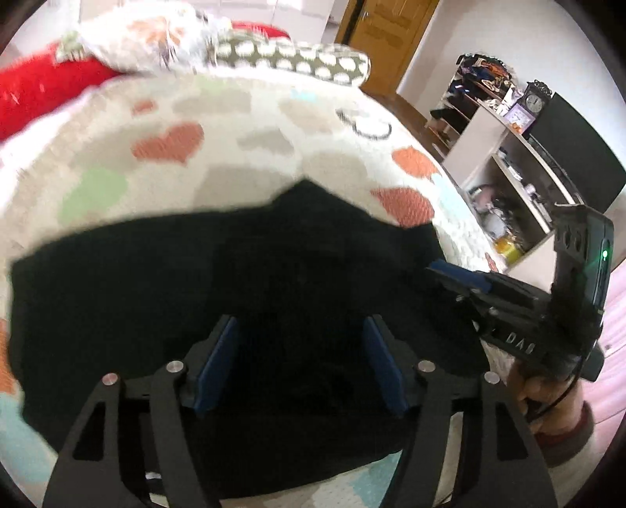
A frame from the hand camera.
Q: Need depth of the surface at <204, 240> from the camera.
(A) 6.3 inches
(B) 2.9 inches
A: A
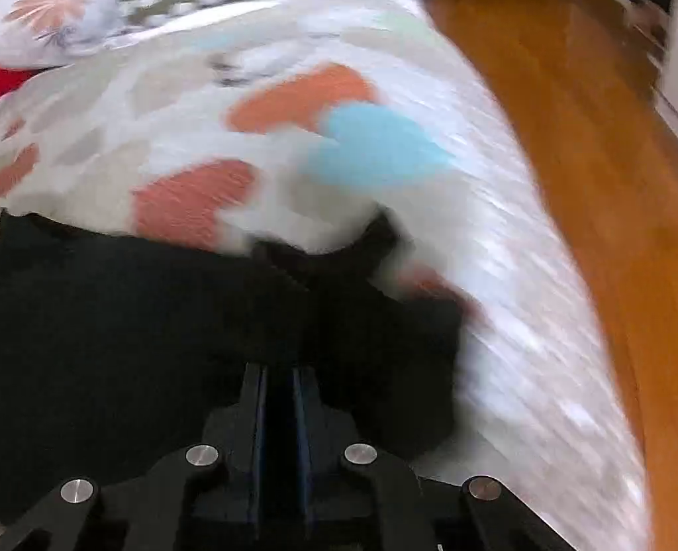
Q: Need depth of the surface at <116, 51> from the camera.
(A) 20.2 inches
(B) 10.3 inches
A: A
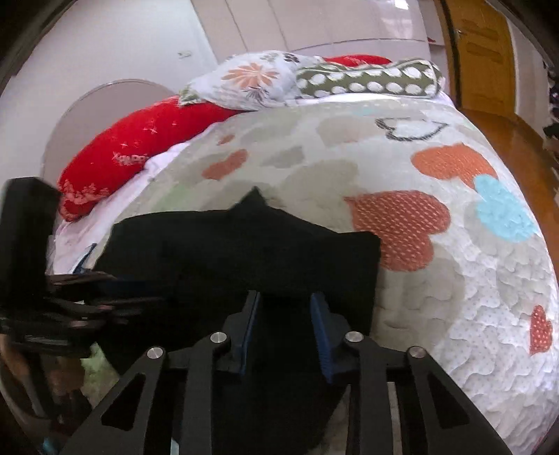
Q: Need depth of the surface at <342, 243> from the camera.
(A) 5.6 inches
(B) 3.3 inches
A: A
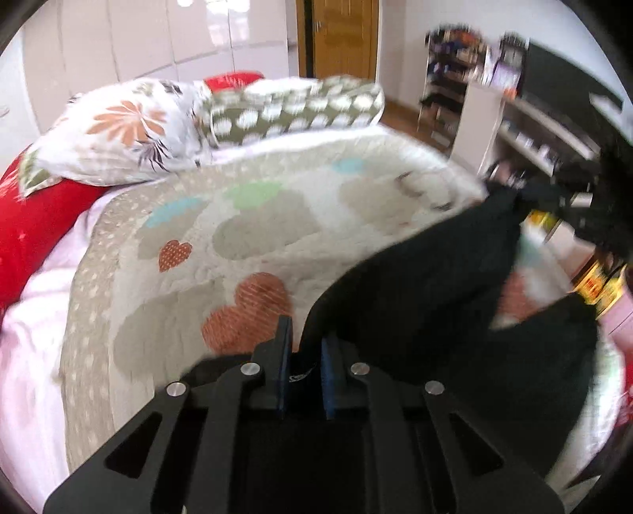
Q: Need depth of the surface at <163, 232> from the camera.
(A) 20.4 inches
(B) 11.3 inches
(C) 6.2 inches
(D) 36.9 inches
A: B
